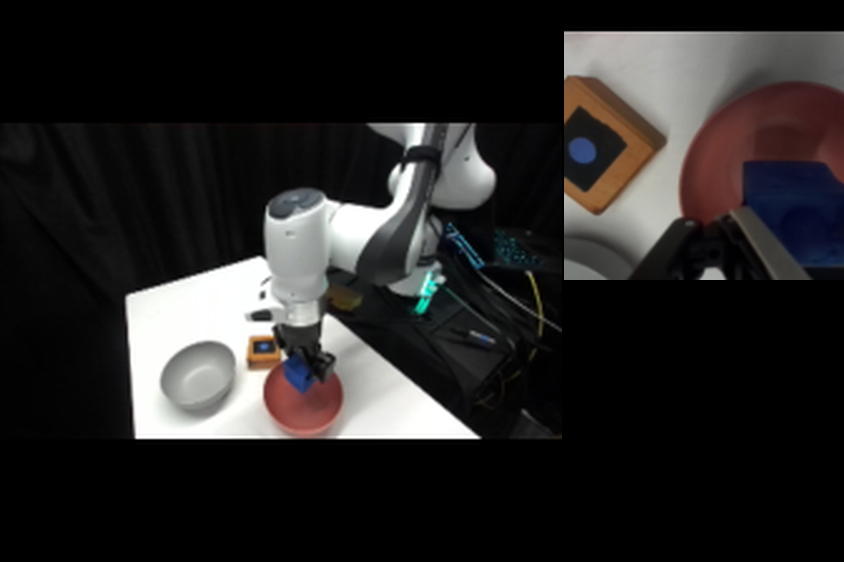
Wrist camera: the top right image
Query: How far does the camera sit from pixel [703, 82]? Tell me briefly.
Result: Looks like 24 cm.
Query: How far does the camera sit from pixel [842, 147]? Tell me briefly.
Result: About 22 cm.
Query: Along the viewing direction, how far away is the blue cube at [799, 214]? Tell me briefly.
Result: 11 cm from the camera.
